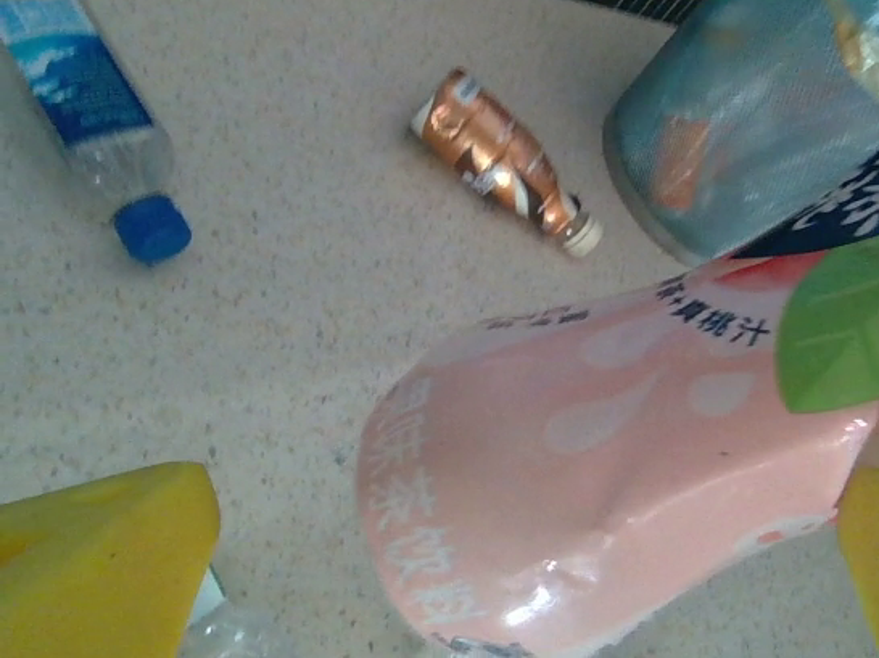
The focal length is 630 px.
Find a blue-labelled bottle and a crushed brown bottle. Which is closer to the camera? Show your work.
Blue-labelled bottle: at (89, 103), depth: about 30.0 cm
Crushed brown bottle: at (499, 163), depth: about 44.2 cm
Depths: 30.0 < 44.2
Closer to the camera: blue-labelled bottle
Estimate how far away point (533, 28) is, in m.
0.611
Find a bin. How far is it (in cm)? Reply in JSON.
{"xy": [757, 127], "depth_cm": 43.4}
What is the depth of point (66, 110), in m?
0.295
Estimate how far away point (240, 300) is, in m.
0.353
